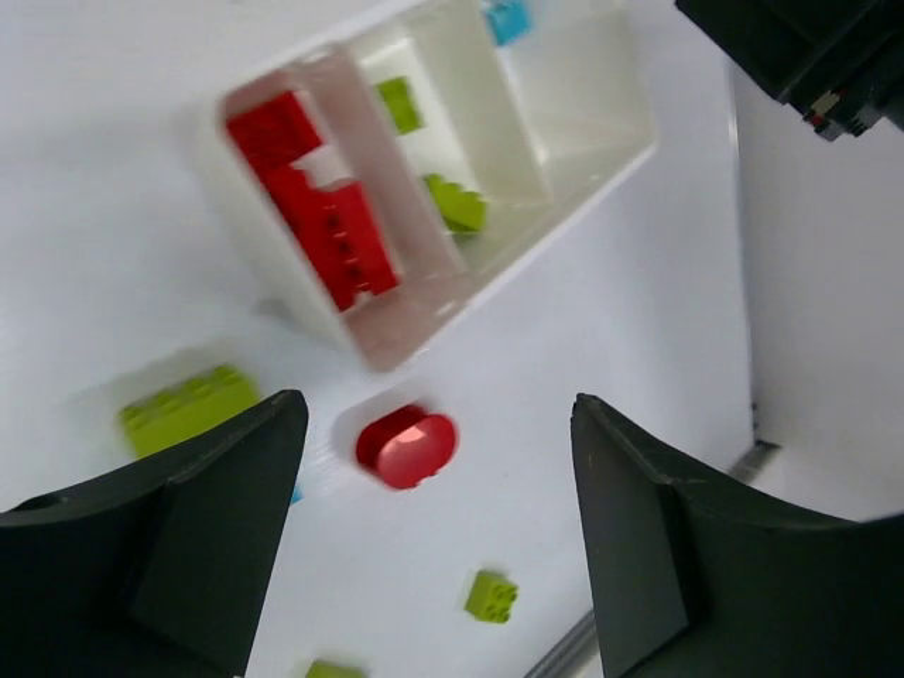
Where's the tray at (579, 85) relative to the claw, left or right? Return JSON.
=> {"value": "right"}
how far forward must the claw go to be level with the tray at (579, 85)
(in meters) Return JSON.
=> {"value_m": 0.301}
